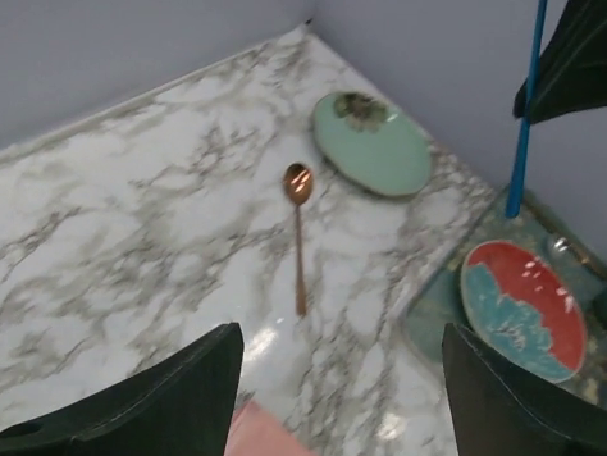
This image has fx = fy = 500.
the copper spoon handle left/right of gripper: left
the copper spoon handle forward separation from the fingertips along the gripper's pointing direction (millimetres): 303
